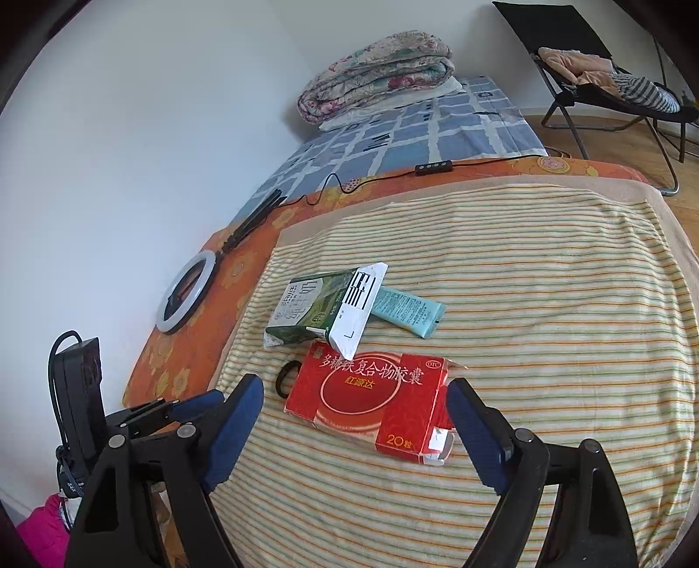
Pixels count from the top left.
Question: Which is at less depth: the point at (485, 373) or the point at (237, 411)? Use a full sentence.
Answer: Of the point at (485, 373) and the point at (237, 411), the lower depth value goes to the point at (237, 411).

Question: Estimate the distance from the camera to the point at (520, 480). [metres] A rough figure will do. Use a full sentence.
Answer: The camera sees the point at (520, 480) at a depth of 0.05 m.

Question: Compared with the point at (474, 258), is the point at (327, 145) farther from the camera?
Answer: yes

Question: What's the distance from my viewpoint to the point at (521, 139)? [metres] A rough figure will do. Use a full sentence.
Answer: As far as I can tell, the point at (521, 139) is 0.41 m from the camera.

